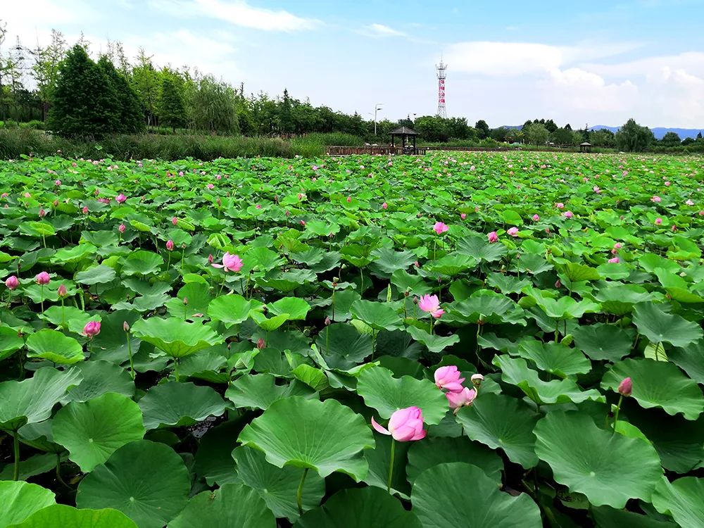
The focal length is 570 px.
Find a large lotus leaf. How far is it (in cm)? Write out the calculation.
Pixel: (312, 436)
Edge pixels: (247, 426), (372, 447)
Size in pixels = sqrt((372 - 247)^2 + (447 - 426)^2) = 127 px
Real size ≈ 46.8 cm
Depth = focal length * real size / size in pixels = 570 * 46.8 / 127 = 210.0 cm
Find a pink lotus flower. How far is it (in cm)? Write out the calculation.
Pixel: (403, 425)
Edge pixels: (374, 428), (422, 422)
Size in pixels = sqrt((422 - 374)^2 + (428 - 422)^2) = 48 px
Real size ≈ 17.3 cm
Depth = focal length * real size / size in pixels = 570 * 17.3 / 48 = 205.4 cm
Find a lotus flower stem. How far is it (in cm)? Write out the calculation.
Pixel: (391, 466)
Edge pixels: (388, 492), (393, 438)
Size in pixels = sqrt((393 - 388)^2 + (492 - 438)^2) = 54 px
Real size ≈ 19.9 cm
Depth = focal length * real size / size in pixels = 570 * 19.9 / 54 = 210.1 cm
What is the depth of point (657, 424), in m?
2.687
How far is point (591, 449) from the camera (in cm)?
226.2
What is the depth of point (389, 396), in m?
2.520
